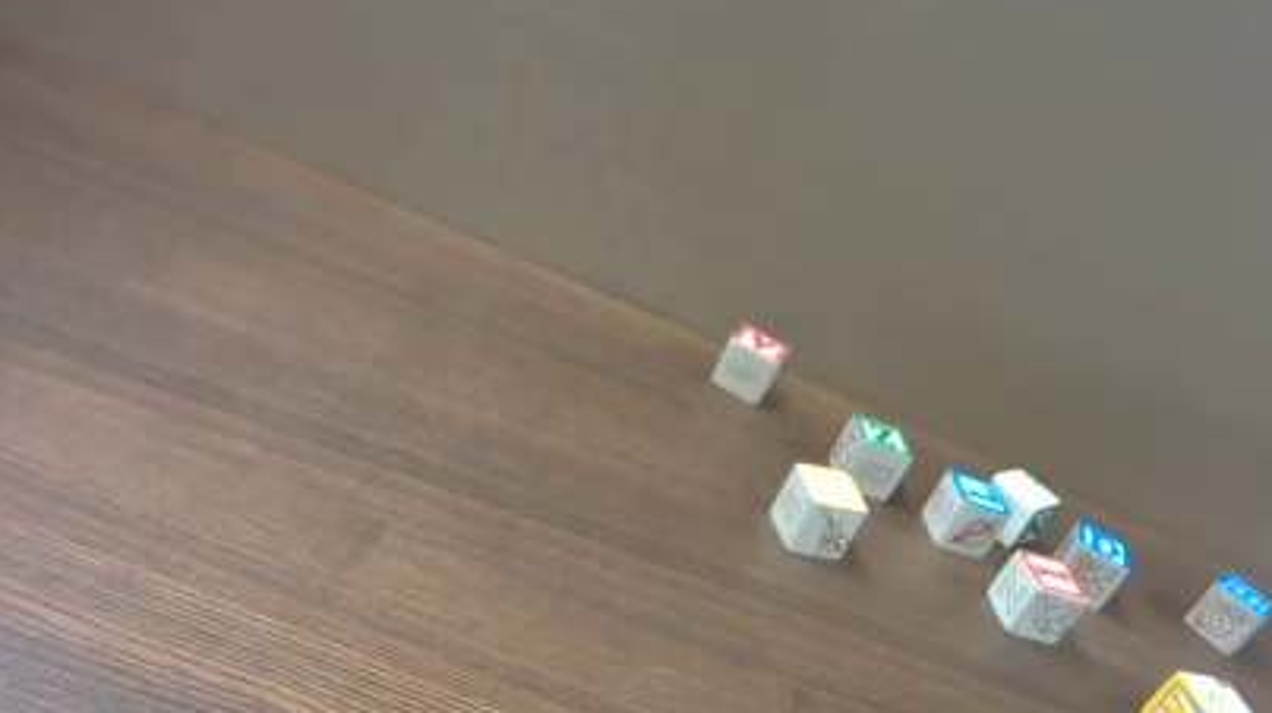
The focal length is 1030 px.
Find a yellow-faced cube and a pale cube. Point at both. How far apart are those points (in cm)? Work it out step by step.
Yellow-faced cube: at (1194, 708), depth ≈ 44.6 cm
Pale cube: at (815, 509), depth ≈ 45.9 cm
Difference in the image plane ≈ 18.6 cm
Depth difference = 45.9 − 44.6 = 1.3 cm
Straight-line distance = √(difference in the image plane² + depth difference²) = √(18.6² + 1.3²) = 18.6 cm
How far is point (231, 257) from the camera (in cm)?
48.8
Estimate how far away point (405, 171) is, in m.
0.610
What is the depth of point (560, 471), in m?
0.449
